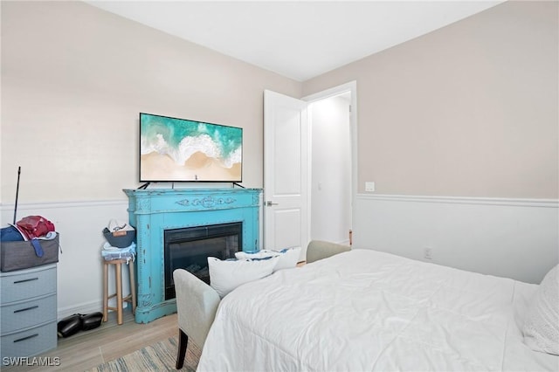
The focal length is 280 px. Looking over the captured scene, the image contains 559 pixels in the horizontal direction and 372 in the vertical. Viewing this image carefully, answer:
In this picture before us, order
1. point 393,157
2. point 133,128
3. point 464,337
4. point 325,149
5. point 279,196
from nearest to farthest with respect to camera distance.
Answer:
1. point 464,337
2. point 133,128
3. point 393,157
4. point 279,196
5. point 325,149

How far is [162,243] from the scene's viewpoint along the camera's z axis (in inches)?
103

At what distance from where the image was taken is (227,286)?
1549 mm

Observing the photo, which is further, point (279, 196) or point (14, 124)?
point (279, 196)

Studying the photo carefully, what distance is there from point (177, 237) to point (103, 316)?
886mm

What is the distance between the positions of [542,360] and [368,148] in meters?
2.76

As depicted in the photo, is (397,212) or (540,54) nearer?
(540,54)

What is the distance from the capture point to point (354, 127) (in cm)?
357

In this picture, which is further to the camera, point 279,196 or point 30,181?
point 279,196

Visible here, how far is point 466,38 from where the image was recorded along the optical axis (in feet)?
8.75

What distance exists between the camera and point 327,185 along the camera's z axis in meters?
4.96

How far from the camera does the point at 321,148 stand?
486cm

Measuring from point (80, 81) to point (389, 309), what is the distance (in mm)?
2907

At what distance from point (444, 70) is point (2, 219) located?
13.4 ft

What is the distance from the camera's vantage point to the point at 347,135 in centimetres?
533

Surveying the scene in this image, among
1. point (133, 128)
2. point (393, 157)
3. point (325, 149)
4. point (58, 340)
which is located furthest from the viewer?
point (325, 149)

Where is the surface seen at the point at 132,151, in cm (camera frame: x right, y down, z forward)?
(-143, -33, 271)

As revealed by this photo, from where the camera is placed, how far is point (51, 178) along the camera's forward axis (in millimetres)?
2305

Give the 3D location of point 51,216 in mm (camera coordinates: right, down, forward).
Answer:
(-1872, 248, 2301)

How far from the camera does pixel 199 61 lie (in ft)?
10.5

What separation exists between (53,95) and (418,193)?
352cm

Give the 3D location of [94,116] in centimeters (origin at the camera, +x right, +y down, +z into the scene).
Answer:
(-165, -62, 250)

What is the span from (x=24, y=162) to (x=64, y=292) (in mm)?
1116
